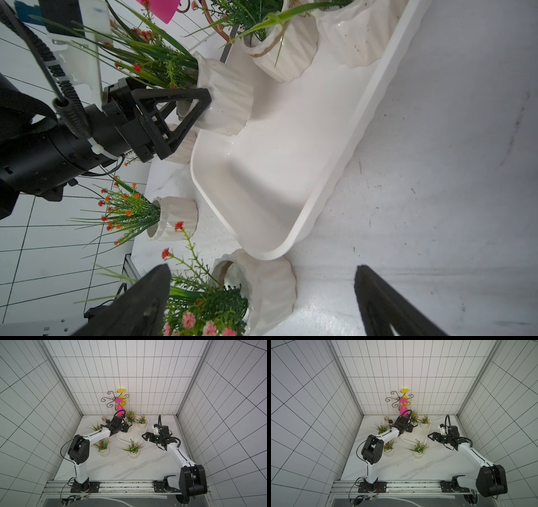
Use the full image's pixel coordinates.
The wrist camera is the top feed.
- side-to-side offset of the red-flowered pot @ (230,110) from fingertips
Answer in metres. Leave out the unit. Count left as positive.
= 0.044
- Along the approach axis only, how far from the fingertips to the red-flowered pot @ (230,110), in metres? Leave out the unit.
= 0.193
